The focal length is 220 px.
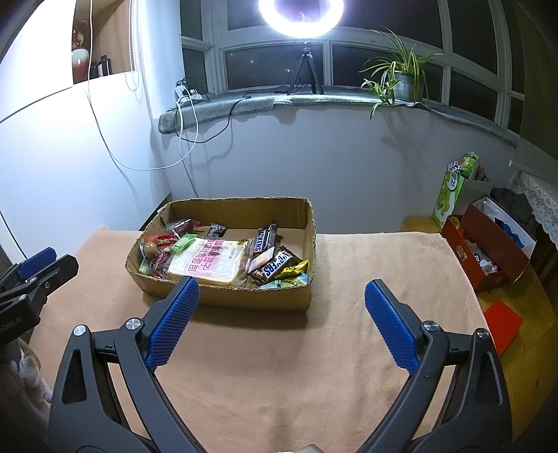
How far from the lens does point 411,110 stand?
1.753ft

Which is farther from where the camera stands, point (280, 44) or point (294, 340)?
point (280, 44)

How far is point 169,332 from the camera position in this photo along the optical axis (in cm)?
7.2

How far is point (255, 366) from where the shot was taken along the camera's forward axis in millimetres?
196

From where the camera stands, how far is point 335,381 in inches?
6.91

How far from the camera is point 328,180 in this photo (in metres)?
0.722

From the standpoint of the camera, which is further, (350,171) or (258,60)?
(258,60)

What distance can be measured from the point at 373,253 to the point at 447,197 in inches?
23.76

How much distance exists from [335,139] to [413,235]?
0.416 metres

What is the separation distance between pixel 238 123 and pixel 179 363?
0.654 metres

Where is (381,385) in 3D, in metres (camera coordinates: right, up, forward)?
(0.108, -0.177, 0.161)

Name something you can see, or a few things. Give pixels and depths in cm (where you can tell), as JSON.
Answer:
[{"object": "orange box", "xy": [485, 244]}, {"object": "shallow cardboard box", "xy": [223, 300], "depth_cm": 23.5}, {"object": "yellow wrapper", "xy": [296, 270], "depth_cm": 27.3}, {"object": "potted plant", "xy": [405, 78], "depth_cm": 46.0}]

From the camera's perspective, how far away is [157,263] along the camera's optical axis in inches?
10.68

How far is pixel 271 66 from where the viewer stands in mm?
1123

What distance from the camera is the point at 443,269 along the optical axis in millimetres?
268

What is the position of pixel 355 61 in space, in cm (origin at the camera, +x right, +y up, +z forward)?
(47.4, 100.2, 102.0)

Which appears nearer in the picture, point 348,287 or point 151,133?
point 348,287

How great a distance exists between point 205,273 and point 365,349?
21.7cm
